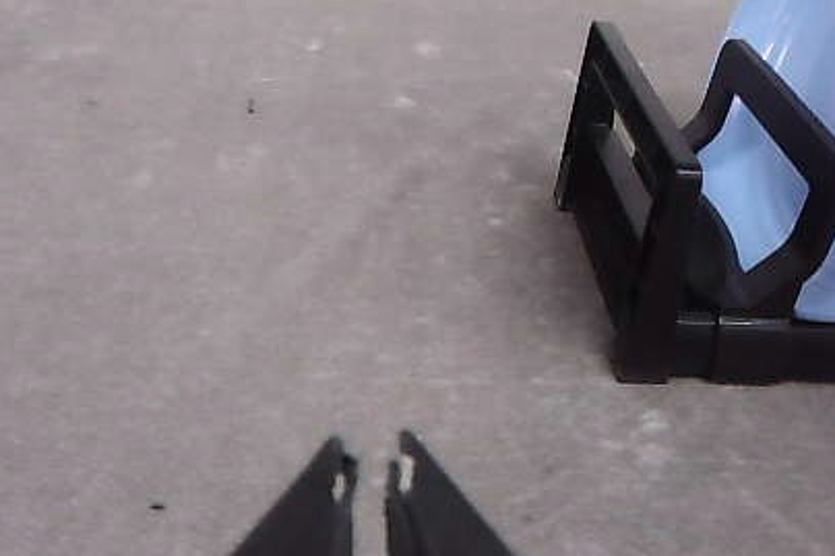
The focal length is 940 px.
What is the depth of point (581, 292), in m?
0.350
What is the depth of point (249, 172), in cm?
40.9
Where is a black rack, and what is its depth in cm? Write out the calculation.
Position in the image: (691, 315)
Endpoints: (778, 381), (786, 85)
Size in the image = sqrt((786 - 778)^2 + (381 - 85)^2) = 296 px
Actual size ≈ 9.9 cm
Depth = focal length * actual size / size in the image = 940 * 9.9 / 296 = 31.4 cm
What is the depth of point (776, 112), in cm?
32.3
